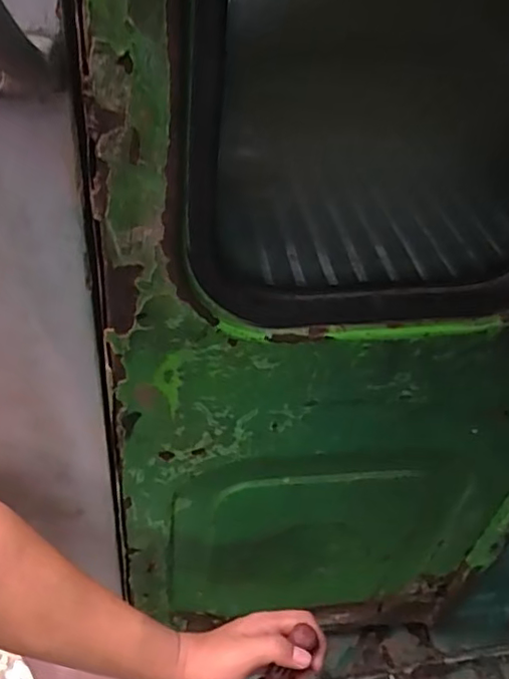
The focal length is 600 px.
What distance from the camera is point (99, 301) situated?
1.314 feet

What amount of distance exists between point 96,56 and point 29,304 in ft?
0.558

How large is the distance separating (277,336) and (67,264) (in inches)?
5.61

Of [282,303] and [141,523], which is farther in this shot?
[141,523]

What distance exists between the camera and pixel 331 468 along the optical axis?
19.92 inches

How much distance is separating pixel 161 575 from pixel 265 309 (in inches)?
12.39

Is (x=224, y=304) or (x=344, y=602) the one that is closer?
(x=224, y=304)

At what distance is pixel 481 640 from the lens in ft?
2.445

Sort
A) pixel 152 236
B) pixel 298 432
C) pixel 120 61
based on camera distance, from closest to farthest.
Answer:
pixel 120 61 → pixel 152 236 → pixel 298 432

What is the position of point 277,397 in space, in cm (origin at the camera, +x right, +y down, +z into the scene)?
(1.5, 4.2, 43.3)

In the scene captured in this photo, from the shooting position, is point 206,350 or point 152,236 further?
point 206,350

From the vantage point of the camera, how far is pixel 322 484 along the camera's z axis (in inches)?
20.40

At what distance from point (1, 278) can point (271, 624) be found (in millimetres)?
332

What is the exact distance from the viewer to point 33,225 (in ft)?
1.172

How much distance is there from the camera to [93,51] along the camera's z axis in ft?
0.903

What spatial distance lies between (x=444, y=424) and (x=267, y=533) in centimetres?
18.7

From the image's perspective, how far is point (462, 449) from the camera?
51.5cm

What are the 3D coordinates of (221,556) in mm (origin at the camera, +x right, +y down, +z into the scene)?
(-32, 211, 568)

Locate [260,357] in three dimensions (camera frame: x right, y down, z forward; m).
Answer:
(0.003, 0.013, 0.406)

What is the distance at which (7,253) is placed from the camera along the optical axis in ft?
1.187

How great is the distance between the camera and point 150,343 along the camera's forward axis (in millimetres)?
381

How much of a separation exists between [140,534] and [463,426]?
0.932 ft

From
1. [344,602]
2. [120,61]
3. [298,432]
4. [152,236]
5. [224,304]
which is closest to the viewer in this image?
[120,61]
